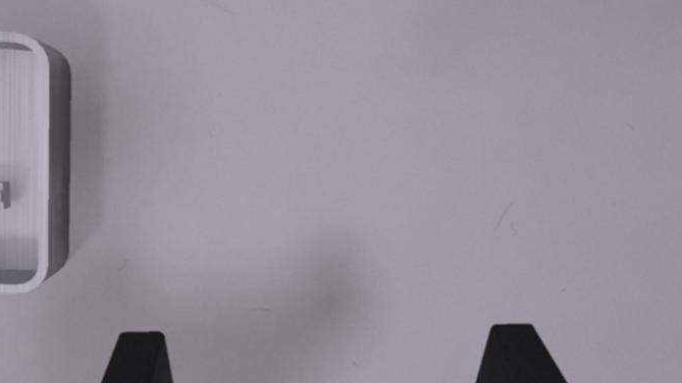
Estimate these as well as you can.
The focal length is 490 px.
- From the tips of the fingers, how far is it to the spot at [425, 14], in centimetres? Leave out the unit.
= 18.0
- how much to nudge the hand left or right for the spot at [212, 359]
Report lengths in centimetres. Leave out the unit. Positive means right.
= -4.8
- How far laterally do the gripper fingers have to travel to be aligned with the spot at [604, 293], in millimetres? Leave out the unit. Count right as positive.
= 161
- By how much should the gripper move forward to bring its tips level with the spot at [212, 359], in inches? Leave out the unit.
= 3.5
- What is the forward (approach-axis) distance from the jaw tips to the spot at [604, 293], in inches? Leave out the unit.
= 4.4
